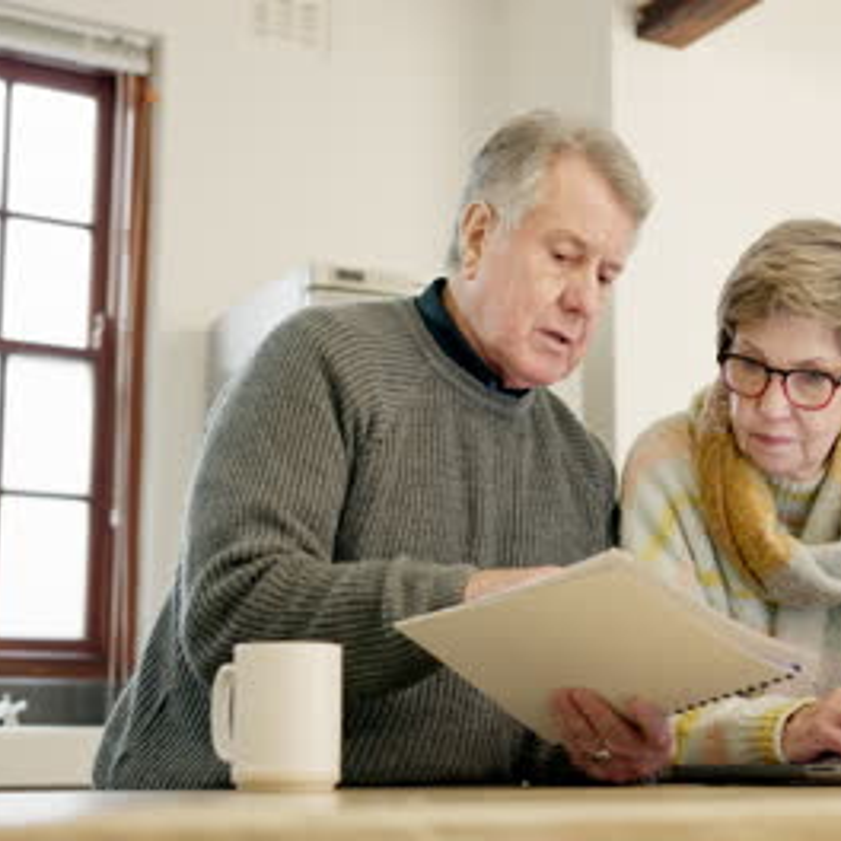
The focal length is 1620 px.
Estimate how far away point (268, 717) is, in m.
1.130
